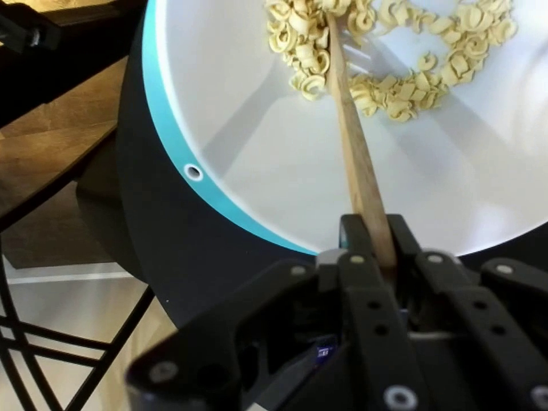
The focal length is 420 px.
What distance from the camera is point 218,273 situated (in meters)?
0.601

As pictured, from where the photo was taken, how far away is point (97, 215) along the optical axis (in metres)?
1.035

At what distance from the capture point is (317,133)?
0.343 metres

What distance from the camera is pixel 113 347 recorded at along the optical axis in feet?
3.629

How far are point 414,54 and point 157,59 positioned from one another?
198mm

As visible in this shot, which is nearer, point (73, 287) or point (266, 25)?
point (266, 25)

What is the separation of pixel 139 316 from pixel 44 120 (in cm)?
84.9

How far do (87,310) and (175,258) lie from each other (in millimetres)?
1402

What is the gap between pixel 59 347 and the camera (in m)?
1.090

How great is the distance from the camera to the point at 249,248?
21.91 inches

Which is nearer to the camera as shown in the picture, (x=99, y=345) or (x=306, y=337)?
(x=306, y=337)

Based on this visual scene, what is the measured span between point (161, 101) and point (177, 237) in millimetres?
320

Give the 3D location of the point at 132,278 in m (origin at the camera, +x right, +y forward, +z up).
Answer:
(-0.606, 1.841, -0.313)

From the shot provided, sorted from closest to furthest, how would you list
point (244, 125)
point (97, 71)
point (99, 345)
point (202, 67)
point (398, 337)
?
1. point (398, 337)
2. point (202, 67)
3. point (244, 125)
4. point (97, 71)
5. point (99, 345)

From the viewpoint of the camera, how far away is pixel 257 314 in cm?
10.2

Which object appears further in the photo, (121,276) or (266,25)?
(121,276)

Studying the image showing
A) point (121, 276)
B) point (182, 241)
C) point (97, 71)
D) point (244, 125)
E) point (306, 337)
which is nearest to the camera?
point (306, 337)

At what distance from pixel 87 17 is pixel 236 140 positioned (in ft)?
0.902

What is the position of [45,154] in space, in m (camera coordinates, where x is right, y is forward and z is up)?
(-0.871, 1.663, 0.195)

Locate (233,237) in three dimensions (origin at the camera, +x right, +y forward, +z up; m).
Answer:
(-0.052, 0.550, -0.042)

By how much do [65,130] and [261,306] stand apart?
1.671 m

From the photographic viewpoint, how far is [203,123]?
29.6 centimetres

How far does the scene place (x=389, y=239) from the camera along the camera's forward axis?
154 mm
